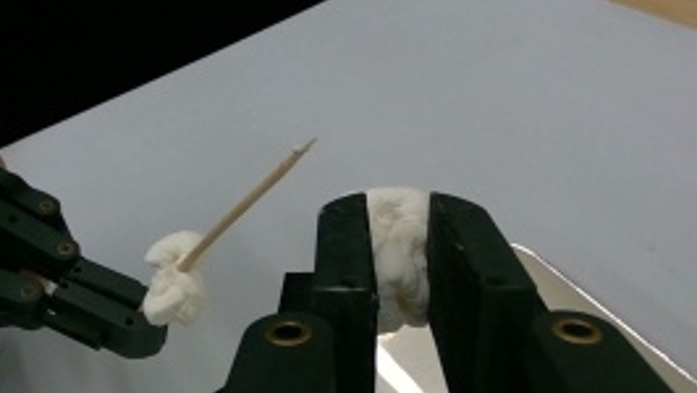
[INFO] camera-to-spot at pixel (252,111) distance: 43 centimeters
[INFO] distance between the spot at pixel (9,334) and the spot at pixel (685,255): 35 centimeters
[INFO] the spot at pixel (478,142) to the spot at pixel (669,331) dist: 15 centimeters
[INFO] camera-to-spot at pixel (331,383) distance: 6 centimeters
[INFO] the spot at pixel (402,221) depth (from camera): 11 centimeters
